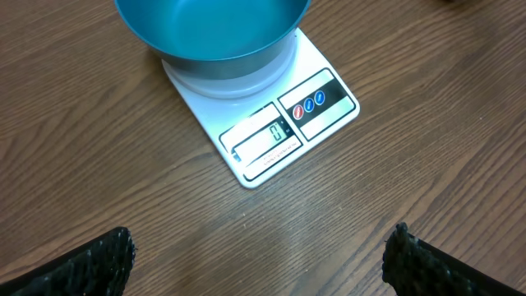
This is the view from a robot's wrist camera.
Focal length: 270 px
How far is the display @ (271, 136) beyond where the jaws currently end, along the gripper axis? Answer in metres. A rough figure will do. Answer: About 0.18 m.
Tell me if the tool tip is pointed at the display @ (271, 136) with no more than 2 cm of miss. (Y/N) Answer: N
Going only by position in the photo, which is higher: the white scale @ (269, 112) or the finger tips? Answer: The white scale @ (269, 112) is higher in the photo.
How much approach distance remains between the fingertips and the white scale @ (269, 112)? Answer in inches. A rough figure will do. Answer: 8 in more.
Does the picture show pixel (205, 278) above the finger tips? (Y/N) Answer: N.
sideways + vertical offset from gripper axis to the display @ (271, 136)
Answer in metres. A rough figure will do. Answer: Shift 0.01 m to the right and 0.04 m down.
